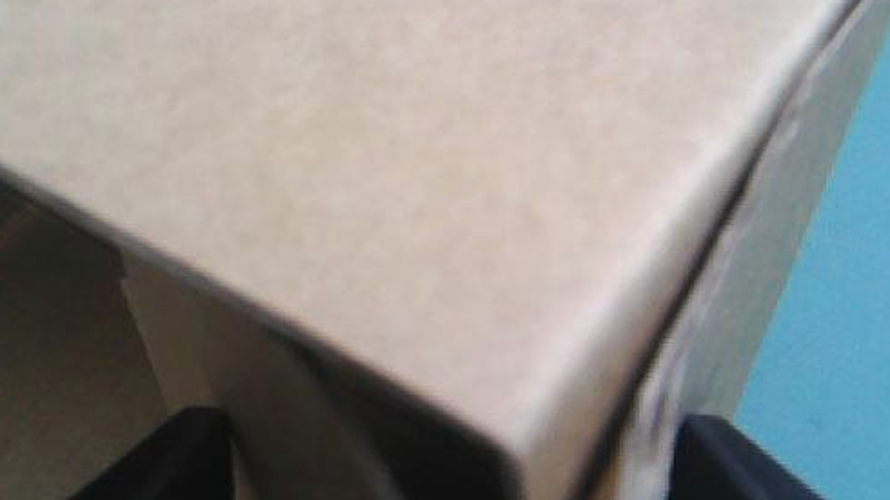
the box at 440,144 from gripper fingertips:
52 millimetres
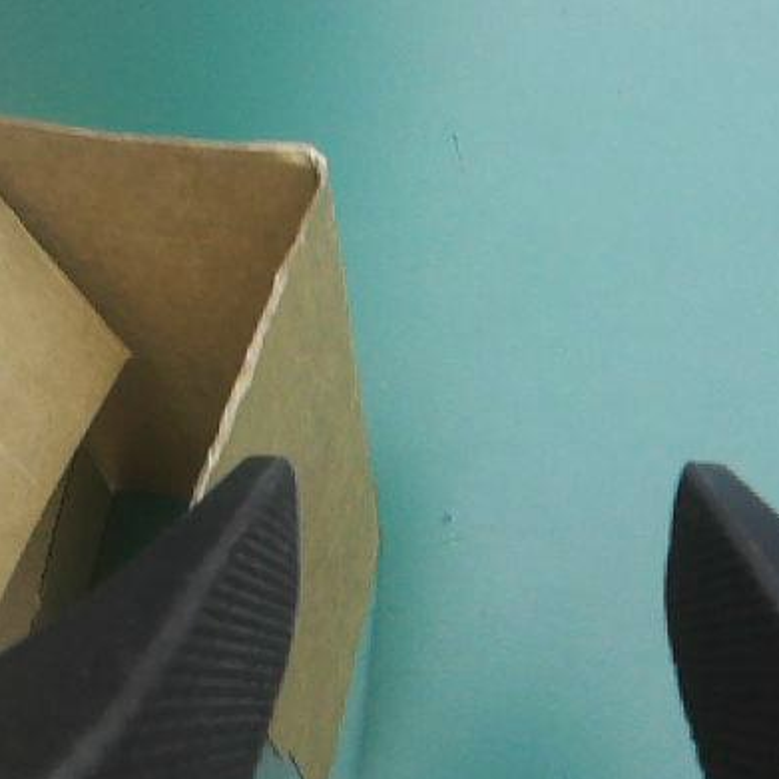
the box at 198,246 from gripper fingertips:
153 millimetres
